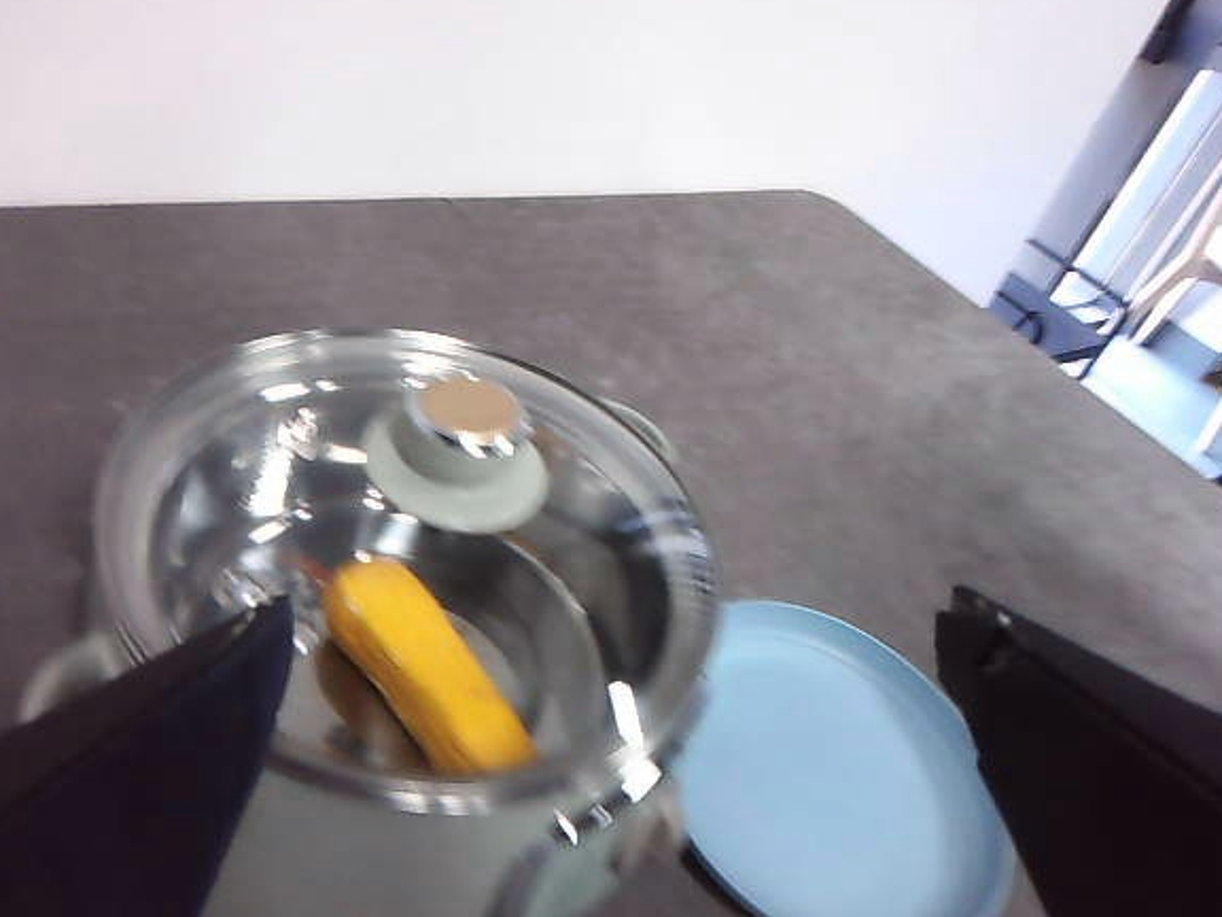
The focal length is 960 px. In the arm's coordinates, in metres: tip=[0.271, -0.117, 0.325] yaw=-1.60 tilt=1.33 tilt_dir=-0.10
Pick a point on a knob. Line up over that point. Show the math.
Knob: pixel (459, 453)
Where the gripper would land: below the picture
Offset right in the picture ~ -0.027 m
Offset up in the picture ~ 0.183 m
Picture right, in the arm's axes = (cos(yaw), sin(yaw)) = (cos(-1.60), sin(-1.60)) = (-0.029, -1.000)
Picture up, in the arm's axes = (-sin(yaw), cos(yaw)) = (1.000, -0.029)
Move = offset right * picture right + offset up * picture up = -0.027 * (-0.029, -1.000) + 0.183 * (1.000, -0.029) = (0.184, 0.022) m
Goal = tip + move = (0.271, -0.117) + (0.184, 0.022) = (0.455, -0.095) m
Distance to move = sqrt(0.184**2 + 0.022**2) = 0.185 m
Lined up already (within 0.02 m)? 0.185 >= 0.02, so no
